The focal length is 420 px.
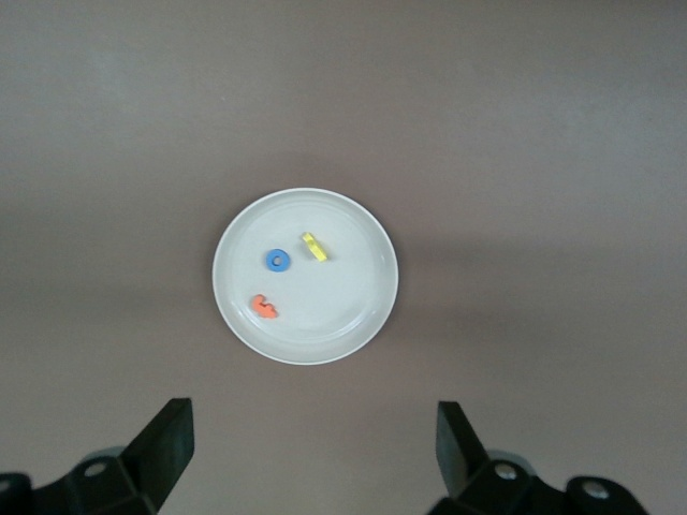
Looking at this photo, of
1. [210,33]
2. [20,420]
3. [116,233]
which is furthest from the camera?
[20,420]

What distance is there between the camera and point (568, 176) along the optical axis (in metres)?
0.461

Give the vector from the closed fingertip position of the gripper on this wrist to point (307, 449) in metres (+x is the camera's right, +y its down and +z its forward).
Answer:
(-0.038, 0.182, 0.362)

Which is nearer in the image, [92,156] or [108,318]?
[92,156]

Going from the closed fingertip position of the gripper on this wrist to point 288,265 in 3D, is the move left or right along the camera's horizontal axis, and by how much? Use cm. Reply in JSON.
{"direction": "left", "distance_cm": 5.3}

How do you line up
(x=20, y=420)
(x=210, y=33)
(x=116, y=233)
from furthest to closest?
1. (x=20, y=420)
2. (x=116, y=233)
3. (x=210, y=33)

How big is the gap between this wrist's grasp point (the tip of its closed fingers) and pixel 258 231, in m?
0.309

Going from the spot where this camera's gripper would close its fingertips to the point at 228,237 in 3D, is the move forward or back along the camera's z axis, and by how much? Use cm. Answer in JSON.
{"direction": "forward", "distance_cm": 26.8}

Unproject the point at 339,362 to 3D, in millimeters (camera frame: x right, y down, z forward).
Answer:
(-8, 124, 499)

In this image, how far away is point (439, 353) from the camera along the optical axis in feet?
1.651

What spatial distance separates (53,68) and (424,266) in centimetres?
43.4

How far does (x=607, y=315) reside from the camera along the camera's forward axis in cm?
50.4

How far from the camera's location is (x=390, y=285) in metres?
0.458

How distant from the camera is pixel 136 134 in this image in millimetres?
426

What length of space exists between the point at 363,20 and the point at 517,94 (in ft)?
0.586

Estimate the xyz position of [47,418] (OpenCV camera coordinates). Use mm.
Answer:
(-361, 193, 497)

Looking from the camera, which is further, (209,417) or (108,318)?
(209,417)

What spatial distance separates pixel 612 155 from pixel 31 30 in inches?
24.11

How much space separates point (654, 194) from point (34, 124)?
0.675 m

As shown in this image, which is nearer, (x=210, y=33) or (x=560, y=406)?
(x=210, y=33)

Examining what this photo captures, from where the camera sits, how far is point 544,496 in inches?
3.97

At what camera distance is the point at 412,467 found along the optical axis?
21.23 inches

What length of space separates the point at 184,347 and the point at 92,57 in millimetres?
318

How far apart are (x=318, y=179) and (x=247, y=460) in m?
0.363

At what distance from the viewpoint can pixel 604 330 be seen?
50.9 cm

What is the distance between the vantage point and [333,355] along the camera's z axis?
0.475 m

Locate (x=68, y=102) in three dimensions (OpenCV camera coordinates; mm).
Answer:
(-281, -159, 416)
